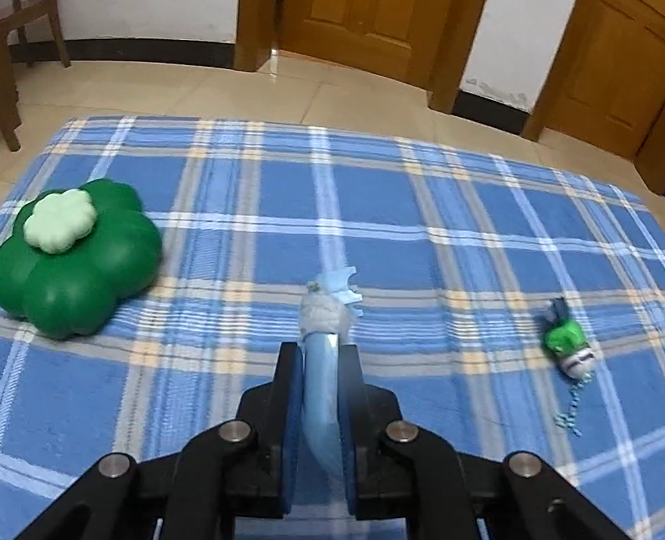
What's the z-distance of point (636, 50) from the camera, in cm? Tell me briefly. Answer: The estimated depth of point (636, 50) from the camera is 130.6 cm.
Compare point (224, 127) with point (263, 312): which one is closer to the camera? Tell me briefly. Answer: Between point (224, 127) and point (263, 312), the one that comes first in depth is point (263, 312).
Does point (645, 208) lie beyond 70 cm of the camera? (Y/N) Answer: N
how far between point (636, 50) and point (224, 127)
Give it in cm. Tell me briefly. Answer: Straight-line distance, point (636, 50) to point (224, 127): 214.4 cm.
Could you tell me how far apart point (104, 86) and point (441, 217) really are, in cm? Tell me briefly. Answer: The 3D distance between point (104, 86) and point (441, 217) comes to 177.6 cm.
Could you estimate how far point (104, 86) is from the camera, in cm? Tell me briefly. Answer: Relative to the camera, point (104, 86) sits at a depth of 141.6 cm.
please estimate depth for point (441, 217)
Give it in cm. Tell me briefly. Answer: In camera coordinates, point (441, 217) has a depth of 24.7 cm.
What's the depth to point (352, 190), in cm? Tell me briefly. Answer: The z-distance from the camera to point (352, 190) is 24.9 cm.
